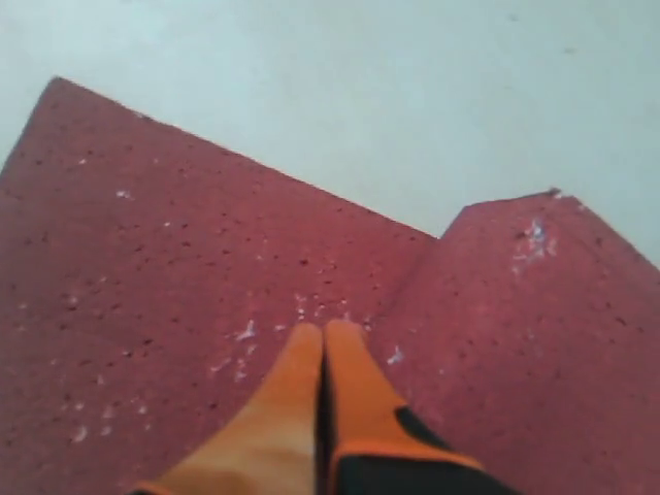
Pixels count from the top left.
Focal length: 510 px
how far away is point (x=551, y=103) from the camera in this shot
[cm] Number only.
23.6
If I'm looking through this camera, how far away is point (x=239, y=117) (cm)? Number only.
20.9
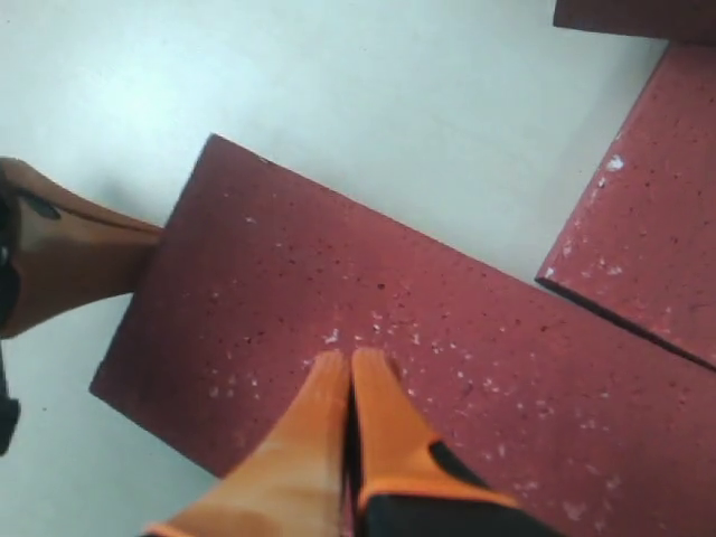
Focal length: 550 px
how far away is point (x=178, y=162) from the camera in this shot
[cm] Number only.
27.6
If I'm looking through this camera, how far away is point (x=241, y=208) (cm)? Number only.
21.8
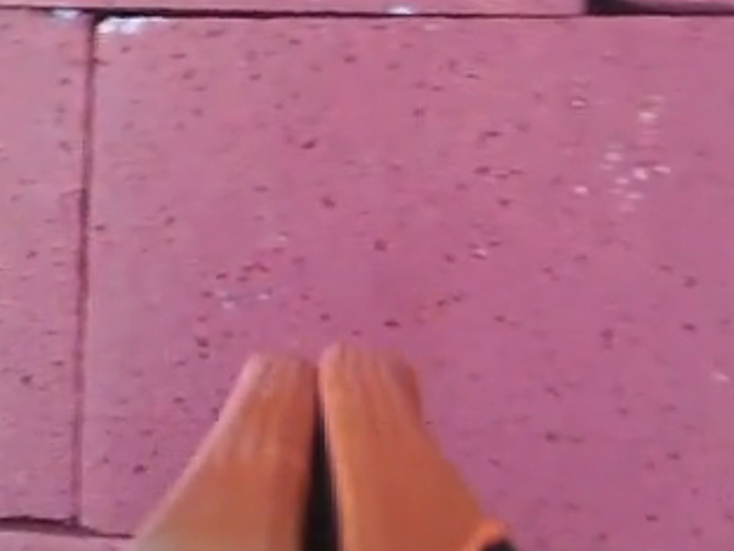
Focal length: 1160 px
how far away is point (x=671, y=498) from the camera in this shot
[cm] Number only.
26.1
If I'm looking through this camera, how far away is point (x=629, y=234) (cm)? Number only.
25.3
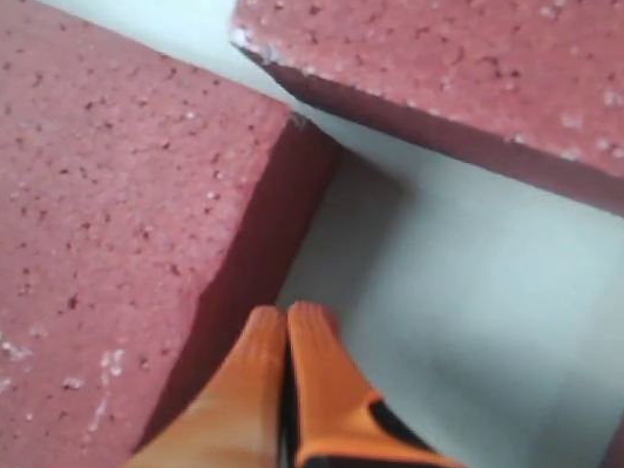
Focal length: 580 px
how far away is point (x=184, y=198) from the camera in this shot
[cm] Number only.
11.8
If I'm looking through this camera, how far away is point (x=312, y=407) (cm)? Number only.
8.1
